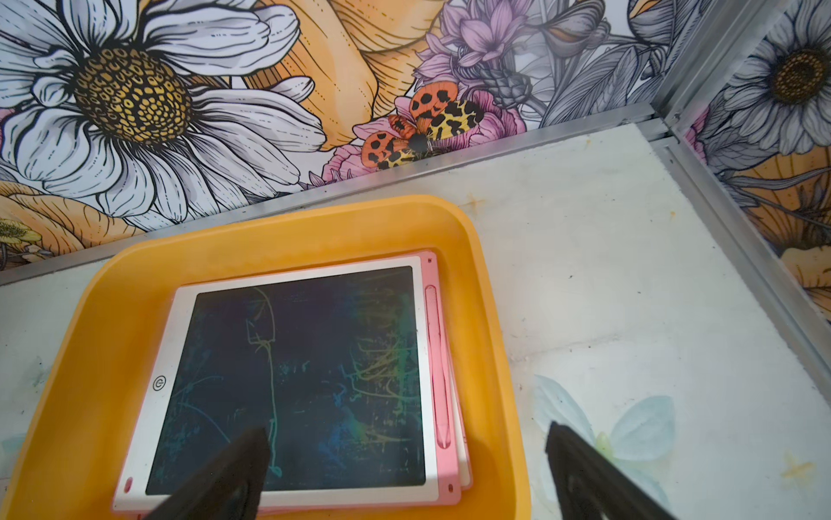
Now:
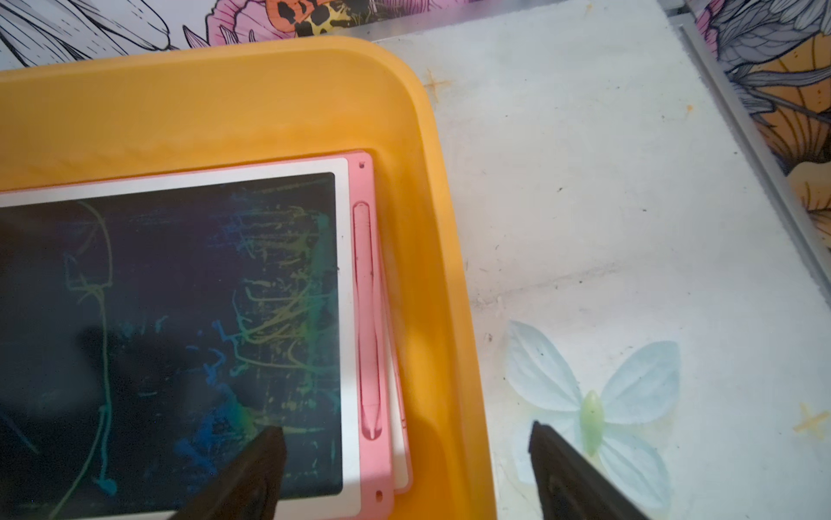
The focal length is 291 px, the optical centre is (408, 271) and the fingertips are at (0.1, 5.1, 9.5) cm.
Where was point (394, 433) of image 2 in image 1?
[458, 445]
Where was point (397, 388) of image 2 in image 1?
[459, 414]
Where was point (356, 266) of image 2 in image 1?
[428, 328]
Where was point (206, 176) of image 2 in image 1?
[330, 269]
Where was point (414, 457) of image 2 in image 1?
[473, 466]
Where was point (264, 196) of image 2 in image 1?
[367, 282]
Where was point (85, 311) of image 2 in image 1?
[259, 357]
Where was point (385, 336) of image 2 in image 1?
[450, 377]
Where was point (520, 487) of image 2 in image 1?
[548, 504]
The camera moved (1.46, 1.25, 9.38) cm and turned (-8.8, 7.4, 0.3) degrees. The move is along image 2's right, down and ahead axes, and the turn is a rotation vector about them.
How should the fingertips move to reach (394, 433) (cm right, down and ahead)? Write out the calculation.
Same point in image 1: (458, 445)
Lens distortion: small, but non-square pixels can throw off triangulation
Estimated depth ≈ 15.3 cm
Right of the camera ≈ -0.7 cm
Down from the camera ≈ 7.9 cm
Offset = (right, down, depth) - fingertips = (-0.7, 7.9, 15.3) - (0.1, 5.1, 9.5) = (-0.8, 2.8, 5.8) cm
Would closing now pinch that exact spot? no
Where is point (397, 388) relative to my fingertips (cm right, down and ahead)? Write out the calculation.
Same point in image 1: (459, 414)
Lens distortion: small, but non-square pixels can throw off triangulation
Estimated depth ≈ 16.0 cm
Right of the camera ≈ -0.6 cm
Down from the camera ≈ 6.0 cm
Offset = (right, down, depth) - fingertips = (-0.6, 6.0, 16.0) - (0.1, 5.1, 9.5) = (-0.7, 0.9, 6.5) cm
Would closing now pinch that exact spot? no
